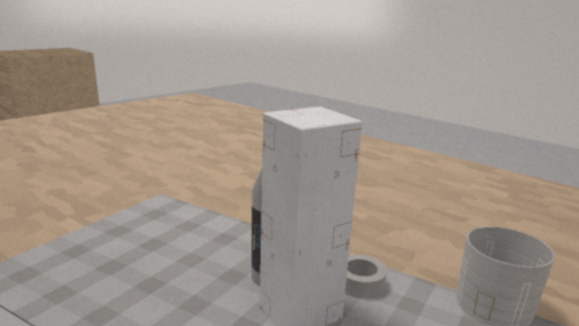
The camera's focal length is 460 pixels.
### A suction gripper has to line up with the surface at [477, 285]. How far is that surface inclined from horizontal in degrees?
Roughly 88°.

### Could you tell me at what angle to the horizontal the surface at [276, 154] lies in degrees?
Roughly 90°.

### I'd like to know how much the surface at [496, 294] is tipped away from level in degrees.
Roughly 88°.

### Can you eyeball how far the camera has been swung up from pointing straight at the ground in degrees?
Roughly 71°.

